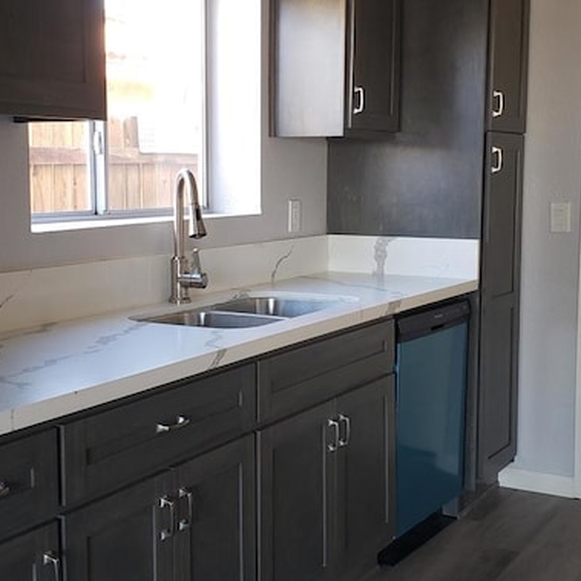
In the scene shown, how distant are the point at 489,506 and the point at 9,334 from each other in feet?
7.07

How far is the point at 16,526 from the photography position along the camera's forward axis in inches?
74.3

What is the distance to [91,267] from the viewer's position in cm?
294

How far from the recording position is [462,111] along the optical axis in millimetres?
3822

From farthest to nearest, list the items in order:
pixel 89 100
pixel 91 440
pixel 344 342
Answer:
1. pixel 344 342
2. pixel 89 100
3. pixel 91 440

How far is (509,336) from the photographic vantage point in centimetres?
413

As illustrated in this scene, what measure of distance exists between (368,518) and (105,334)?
1.10 m

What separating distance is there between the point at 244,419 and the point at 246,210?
1296mm

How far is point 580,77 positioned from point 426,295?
1151mm

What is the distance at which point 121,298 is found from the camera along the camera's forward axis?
3062 mm

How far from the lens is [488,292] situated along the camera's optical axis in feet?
12.9

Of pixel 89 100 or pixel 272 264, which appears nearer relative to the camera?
pixel 89 100

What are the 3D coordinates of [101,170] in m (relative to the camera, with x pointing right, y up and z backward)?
(-0.58, 0.37, -3.23)

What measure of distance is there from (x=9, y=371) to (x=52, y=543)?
1.24 ft

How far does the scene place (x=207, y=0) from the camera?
12.1 feet

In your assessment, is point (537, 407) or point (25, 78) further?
point (537, 407)

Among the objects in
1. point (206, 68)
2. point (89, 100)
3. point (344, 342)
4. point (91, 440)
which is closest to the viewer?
point (91, 440)

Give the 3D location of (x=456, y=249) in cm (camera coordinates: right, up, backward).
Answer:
(61, 15, -391)

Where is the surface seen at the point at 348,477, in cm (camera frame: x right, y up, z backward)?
(17, -54, -310)

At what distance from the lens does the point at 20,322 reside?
2709 millimetres

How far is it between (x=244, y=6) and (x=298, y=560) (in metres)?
1.88

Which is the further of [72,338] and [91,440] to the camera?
[72,338]

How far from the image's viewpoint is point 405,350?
3.38 metres
